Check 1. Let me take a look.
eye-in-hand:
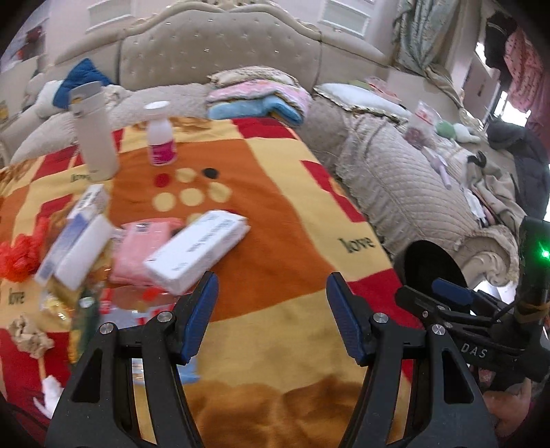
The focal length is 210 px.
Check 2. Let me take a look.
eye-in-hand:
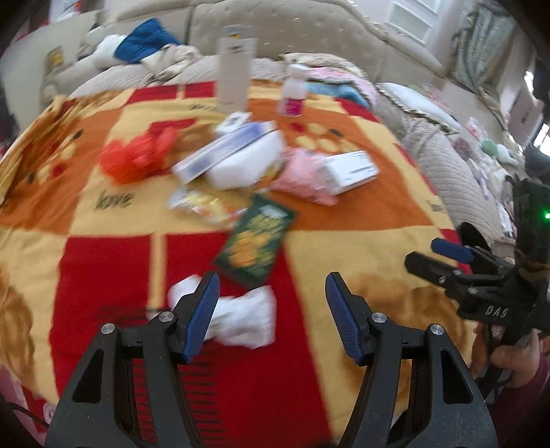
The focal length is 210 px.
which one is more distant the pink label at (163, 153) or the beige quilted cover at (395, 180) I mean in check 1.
The beige quilted cover
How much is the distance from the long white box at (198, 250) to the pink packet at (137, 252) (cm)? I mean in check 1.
6.9 centimeters
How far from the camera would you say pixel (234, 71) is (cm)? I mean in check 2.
28.3 centimeters
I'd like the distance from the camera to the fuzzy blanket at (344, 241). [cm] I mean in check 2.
23.0 centimeters
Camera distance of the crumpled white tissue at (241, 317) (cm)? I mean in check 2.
14.0 centimeters
